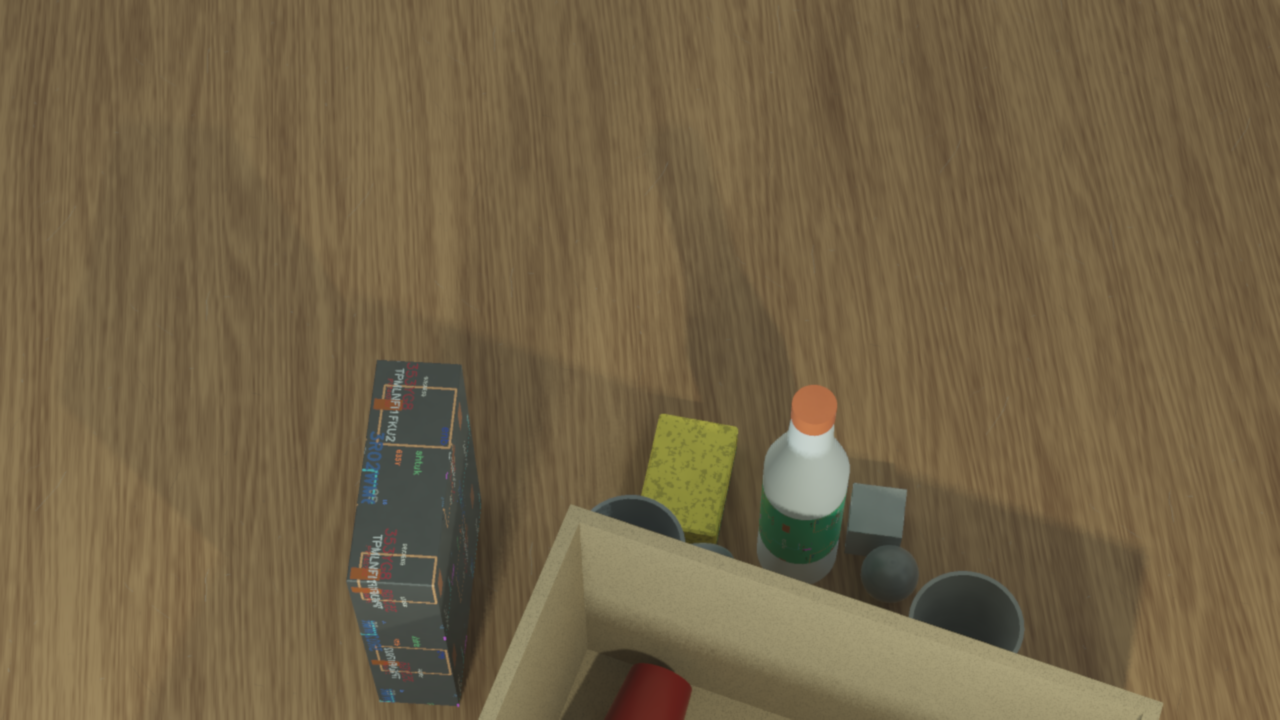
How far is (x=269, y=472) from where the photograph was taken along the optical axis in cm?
181.8

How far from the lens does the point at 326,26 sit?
6.650 ft

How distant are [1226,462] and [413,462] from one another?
0.647 metres

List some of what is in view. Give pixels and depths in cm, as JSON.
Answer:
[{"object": "bottle", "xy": [804, 491], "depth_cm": 164.0}, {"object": "ball", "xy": [889, 574], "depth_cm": 172.9}]

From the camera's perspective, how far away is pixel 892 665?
1566mm

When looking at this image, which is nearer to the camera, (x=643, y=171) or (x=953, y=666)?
(x=953, y=666)

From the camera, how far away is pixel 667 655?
169.6 cm

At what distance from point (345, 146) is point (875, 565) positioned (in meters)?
0.579

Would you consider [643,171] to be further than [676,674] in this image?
Yes

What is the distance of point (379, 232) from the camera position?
1.925 metres

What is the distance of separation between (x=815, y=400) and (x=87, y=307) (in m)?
0.641

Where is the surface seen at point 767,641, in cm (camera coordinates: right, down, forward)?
(8.7, 19.1, 160.8)

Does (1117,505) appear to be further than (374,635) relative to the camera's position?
Yes

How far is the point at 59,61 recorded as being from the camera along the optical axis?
6.596ft

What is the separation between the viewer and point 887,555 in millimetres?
1735

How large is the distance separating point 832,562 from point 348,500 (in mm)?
371

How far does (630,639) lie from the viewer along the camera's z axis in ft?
5.563

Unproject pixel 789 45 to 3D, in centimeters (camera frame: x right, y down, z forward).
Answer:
(12.7, -26.7, 201.4)
